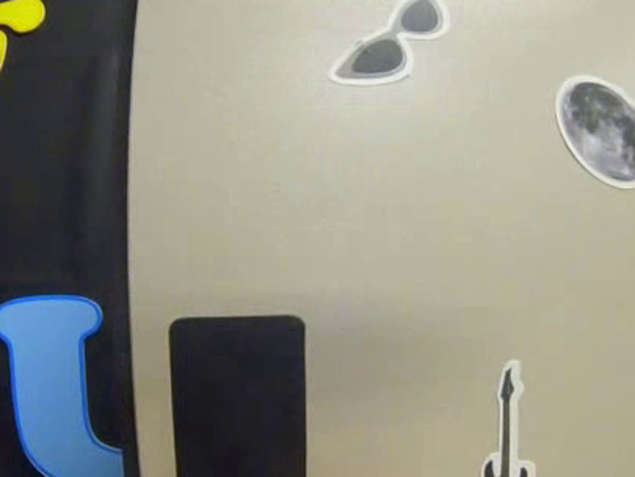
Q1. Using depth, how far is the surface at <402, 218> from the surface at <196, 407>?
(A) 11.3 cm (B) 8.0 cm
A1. B

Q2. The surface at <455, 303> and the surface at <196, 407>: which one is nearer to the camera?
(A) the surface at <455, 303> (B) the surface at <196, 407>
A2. B

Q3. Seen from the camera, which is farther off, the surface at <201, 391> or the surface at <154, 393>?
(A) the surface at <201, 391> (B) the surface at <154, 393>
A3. B

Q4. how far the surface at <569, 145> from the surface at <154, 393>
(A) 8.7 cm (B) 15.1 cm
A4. B

